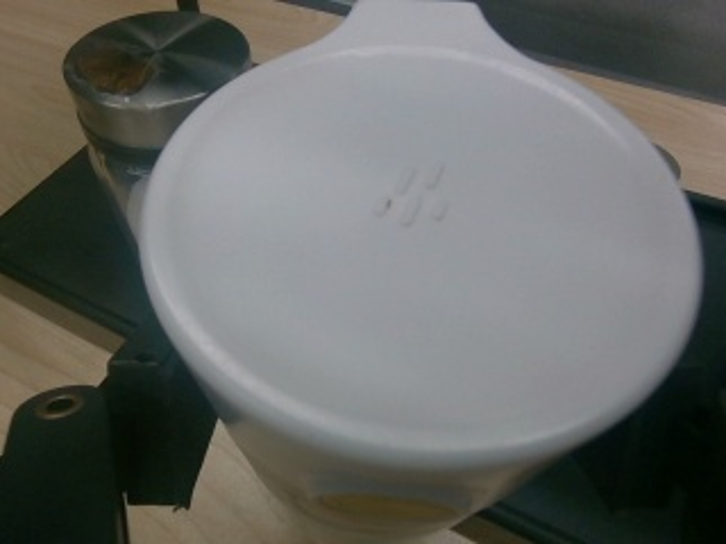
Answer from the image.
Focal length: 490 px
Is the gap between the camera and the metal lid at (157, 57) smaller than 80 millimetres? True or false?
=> false
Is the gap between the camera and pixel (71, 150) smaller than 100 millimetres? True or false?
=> false
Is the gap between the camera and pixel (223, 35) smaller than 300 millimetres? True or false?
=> true
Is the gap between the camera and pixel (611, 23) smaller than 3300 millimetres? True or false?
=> true
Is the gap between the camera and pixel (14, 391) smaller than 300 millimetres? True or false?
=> true
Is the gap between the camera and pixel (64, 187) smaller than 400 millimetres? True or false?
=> true
